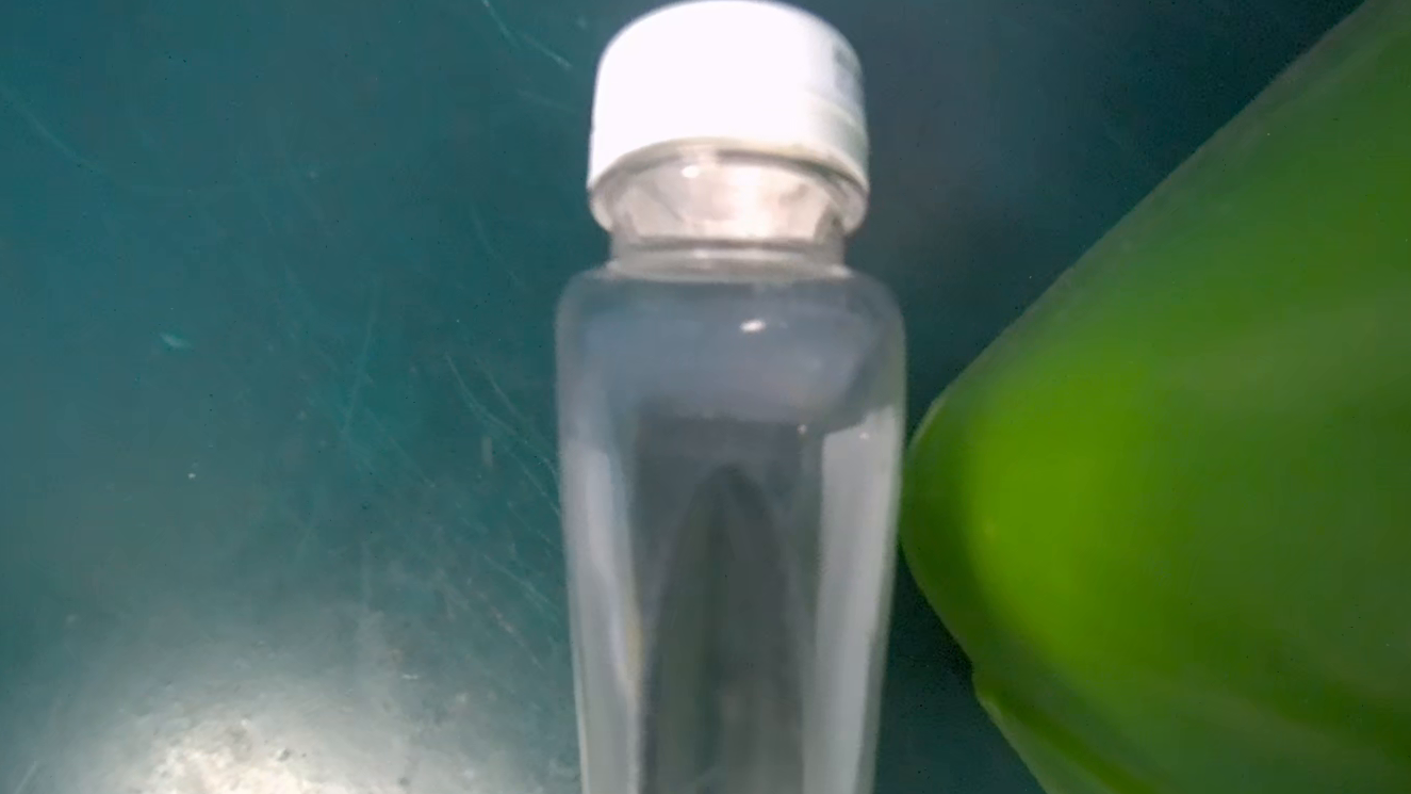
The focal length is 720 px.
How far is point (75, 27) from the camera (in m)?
0.141
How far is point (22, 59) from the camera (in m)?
0.141
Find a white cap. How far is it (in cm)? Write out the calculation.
Pixel: (726, 69)
Opposite edges: (595, 92), (861, 94)
Apparent span = sqrt((861 - 595)^2 + (94 - 92)^2) = 266 px
Actual span: about 3.3 cm
Distance = focal length * actual span / apparent span = 720 * 3.3 / 266 = 8.9 cm
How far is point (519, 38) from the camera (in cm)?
14.3
